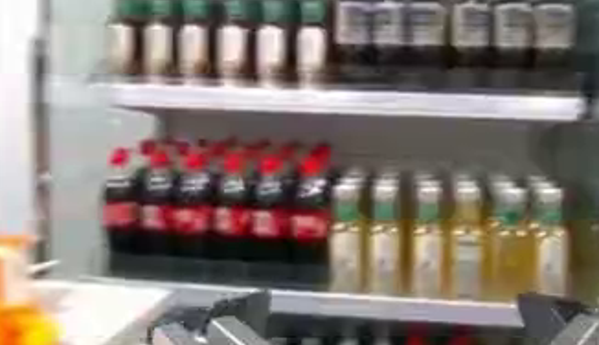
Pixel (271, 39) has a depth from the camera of 110.1cm.
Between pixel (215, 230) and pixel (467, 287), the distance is 45.5cm.
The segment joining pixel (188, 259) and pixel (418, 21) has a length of 59.9cm.
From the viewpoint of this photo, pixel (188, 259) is 112.9cm away.
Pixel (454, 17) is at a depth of 106.6cm.
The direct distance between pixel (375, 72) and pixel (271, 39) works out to 19.8cm.
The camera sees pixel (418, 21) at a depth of 107.2cm.
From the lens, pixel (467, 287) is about 103.4cm away.
